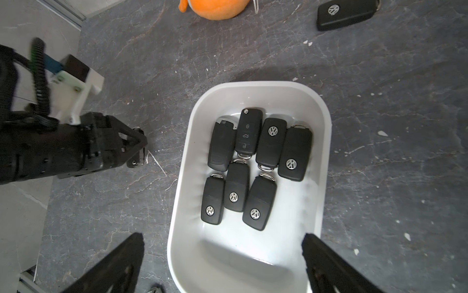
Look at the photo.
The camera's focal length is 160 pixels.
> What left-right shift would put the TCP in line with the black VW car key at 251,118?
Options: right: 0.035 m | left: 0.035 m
right: 0.035 m
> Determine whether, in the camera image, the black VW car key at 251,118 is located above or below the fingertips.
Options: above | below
above
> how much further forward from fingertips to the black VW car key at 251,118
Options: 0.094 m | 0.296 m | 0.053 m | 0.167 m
0.167 m
